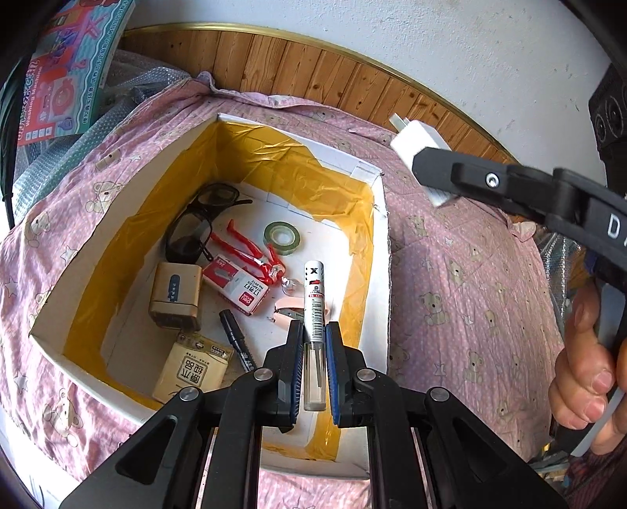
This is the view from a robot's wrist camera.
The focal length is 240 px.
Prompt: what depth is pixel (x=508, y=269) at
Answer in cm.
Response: 53.0 cm.

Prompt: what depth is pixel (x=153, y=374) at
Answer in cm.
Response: 17.8 cm.

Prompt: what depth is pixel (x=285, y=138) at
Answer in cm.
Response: 26.0 cm.

